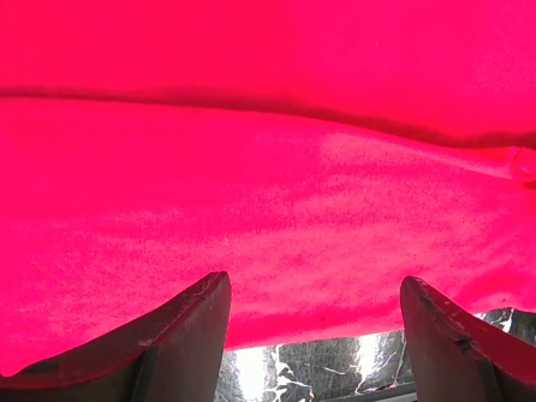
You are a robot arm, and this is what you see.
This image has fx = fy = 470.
1. teleop check: sideways distance from claw to the red cloth at <462, 111>?
right: 6.5 centimeters
2. How far off is the red cloth at <462, 111> from whoever took this picture?
21.1 centimeters
